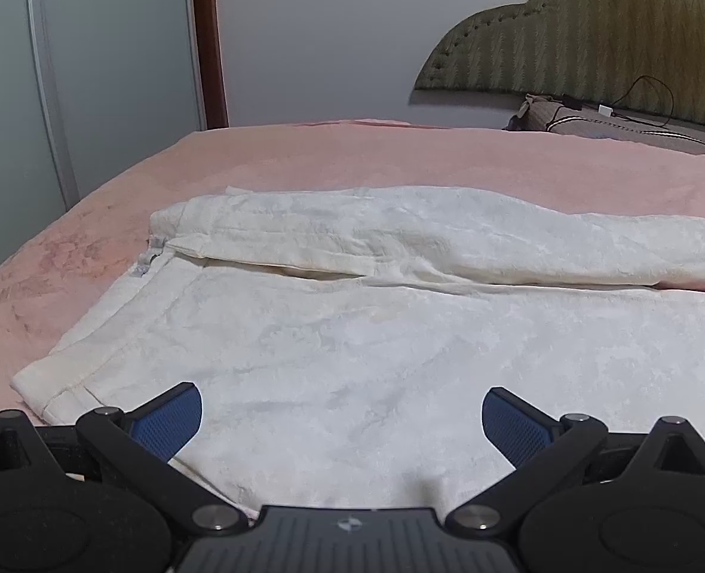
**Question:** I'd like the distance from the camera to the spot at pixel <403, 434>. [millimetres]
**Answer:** 204

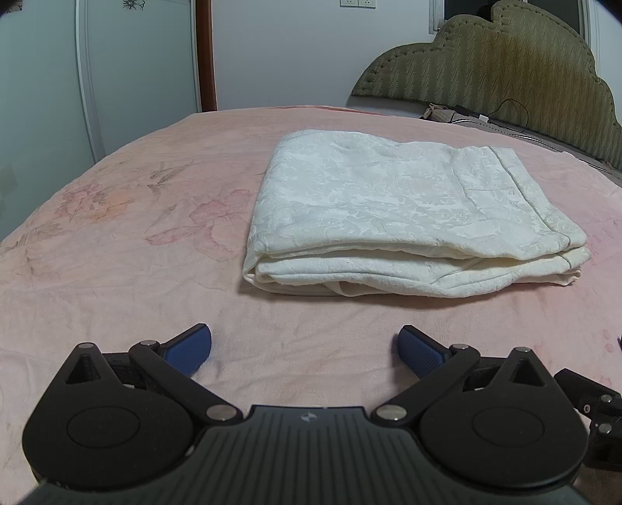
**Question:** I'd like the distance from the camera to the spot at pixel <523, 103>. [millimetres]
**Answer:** 1036

